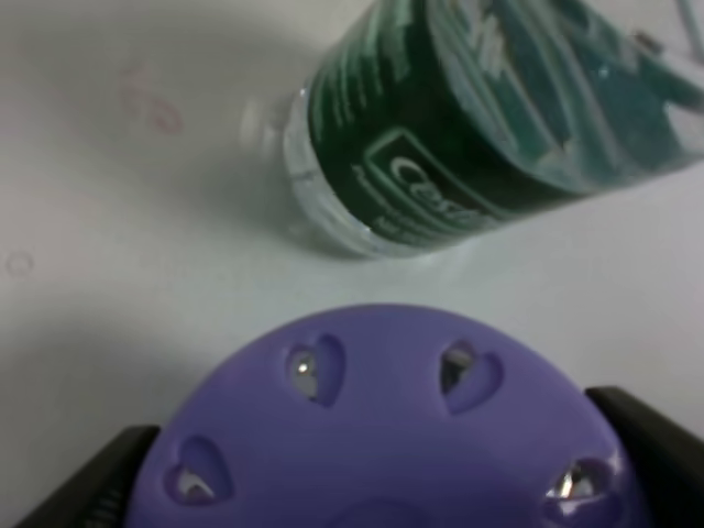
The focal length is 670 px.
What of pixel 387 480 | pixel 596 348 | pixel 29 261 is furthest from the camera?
pixel 596 348

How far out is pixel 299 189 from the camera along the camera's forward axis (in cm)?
17.7

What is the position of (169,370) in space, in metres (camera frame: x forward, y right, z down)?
(0.160, -0.043, 0.027)

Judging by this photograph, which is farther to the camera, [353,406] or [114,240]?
[114,240]

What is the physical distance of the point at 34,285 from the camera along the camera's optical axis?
0.149m

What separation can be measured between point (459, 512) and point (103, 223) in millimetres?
111

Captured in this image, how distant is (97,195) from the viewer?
158 millimetres

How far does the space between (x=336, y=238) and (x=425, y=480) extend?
10.2 cm

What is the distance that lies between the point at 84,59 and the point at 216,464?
116 mm

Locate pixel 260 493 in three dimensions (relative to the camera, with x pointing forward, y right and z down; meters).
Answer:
(0.083, -0.011, 0.029)

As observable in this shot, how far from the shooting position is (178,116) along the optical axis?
0.171m

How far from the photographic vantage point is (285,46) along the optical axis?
189 millimetres

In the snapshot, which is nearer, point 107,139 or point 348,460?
point 348,460

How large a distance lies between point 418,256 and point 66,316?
0.307 ft

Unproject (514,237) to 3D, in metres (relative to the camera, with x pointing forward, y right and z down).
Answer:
(0.214, 0.052, -0.007)

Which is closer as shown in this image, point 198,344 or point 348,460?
point 348,460

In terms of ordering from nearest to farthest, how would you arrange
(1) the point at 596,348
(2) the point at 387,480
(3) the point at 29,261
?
(2) the point at 387,480, (3) the point at 29,261, (1) the point at 596,348

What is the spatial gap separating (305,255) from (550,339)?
0.087 metres

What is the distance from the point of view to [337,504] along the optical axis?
8.2cm

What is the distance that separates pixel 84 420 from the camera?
0.494ft

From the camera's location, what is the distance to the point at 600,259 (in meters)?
0.229

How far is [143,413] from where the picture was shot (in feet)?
0.513
